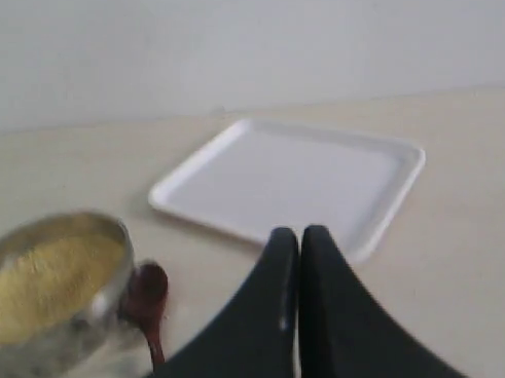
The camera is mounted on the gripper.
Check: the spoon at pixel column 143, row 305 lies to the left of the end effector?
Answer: yes
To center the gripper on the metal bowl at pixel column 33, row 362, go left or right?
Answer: Hmm, left.
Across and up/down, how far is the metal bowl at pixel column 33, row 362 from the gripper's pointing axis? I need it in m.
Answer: It's 0.171 meters to the left and 0.185 meters down in the gripper's frame.
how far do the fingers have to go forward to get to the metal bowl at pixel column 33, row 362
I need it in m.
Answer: About 0.156 meters.
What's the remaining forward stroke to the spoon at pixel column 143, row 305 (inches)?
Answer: 9.1 inches.
